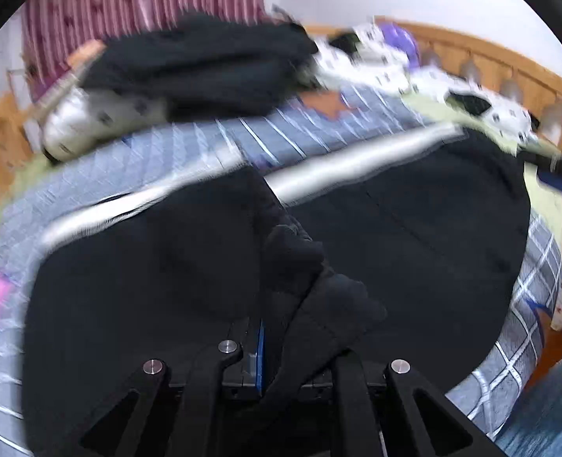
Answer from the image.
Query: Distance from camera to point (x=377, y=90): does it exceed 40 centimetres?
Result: yes
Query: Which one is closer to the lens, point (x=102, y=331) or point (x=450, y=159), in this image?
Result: point (x=102, y=331)
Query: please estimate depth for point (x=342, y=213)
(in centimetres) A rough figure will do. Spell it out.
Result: twenty-two centimetres
